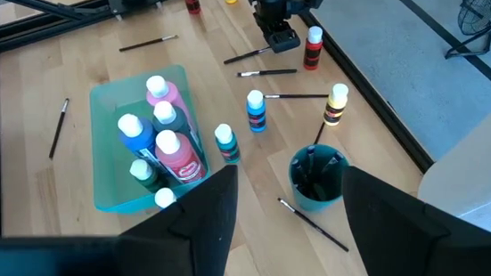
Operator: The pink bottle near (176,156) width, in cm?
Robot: Something like 4.3 centimeters.
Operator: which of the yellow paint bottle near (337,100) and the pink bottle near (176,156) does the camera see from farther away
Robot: Probably the yellow paint bottle.
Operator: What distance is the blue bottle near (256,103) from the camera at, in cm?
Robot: About 49.4 centimeters from the camera.
